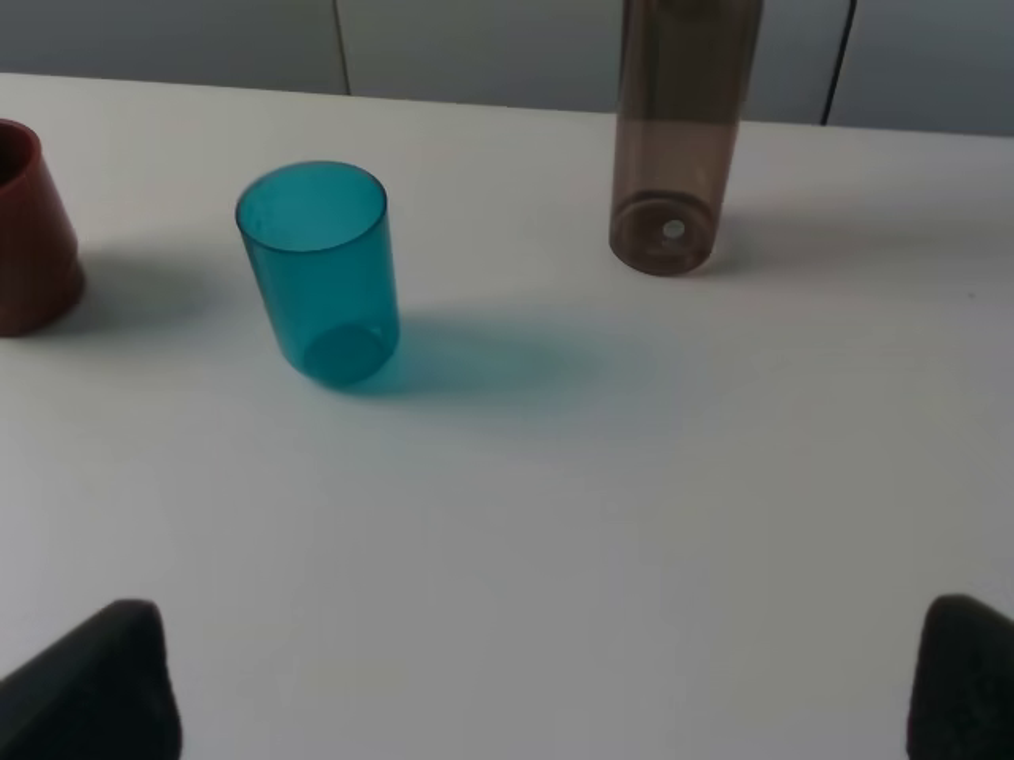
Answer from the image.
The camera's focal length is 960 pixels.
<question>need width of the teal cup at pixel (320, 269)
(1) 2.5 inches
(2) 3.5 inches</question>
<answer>(1)</answer>
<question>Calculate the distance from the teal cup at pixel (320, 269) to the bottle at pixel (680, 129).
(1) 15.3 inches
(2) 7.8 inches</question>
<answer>(2)</answer>
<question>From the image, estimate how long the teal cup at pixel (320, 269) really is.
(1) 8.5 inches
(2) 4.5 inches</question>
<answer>(2)</answer>
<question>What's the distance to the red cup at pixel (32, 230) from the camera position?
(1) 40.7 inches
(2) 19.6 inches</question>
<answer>(2)</answer>
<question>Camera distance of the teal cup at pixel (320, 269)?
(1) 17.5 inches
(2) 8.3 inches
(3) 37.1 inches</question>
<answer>(1)</answer>
